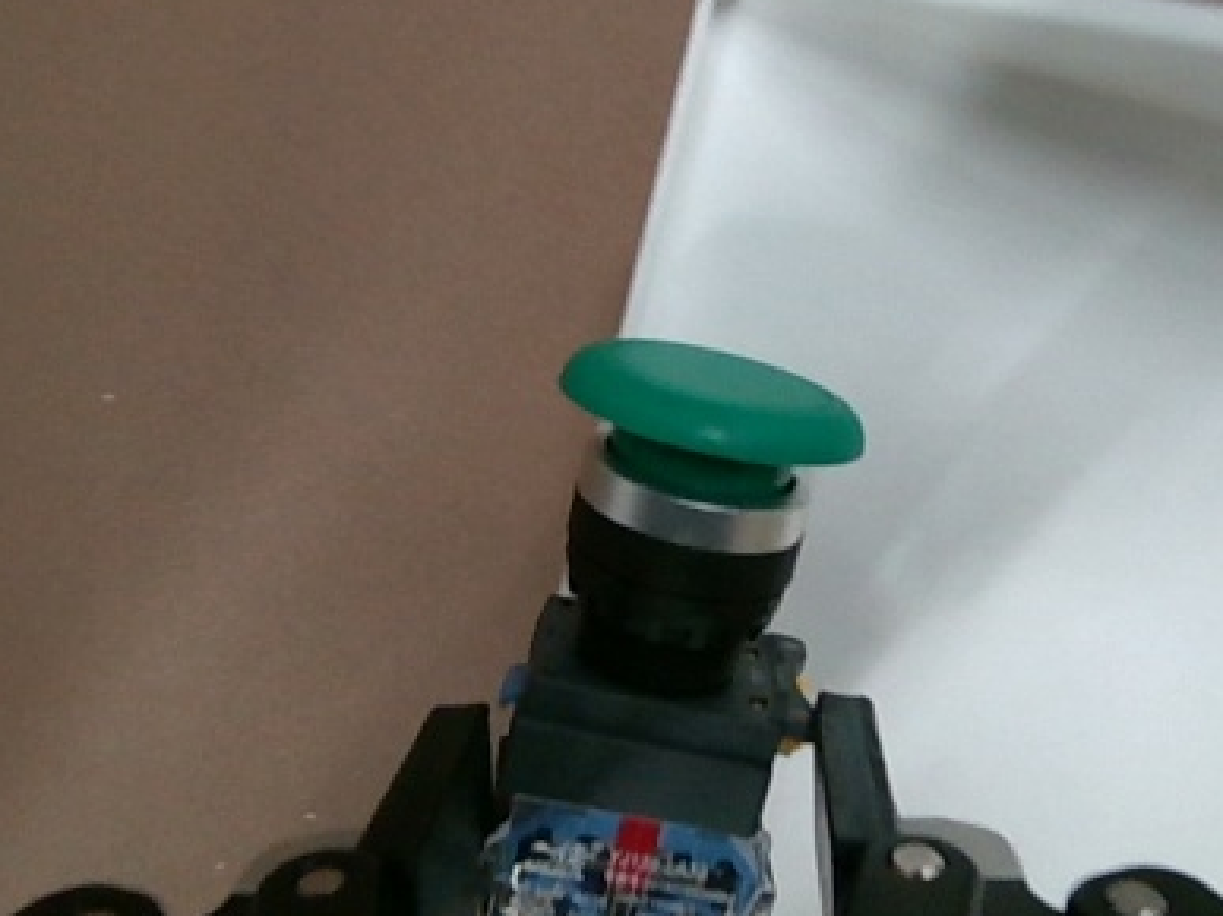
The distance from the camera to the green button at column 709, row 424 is 15 centimeters.
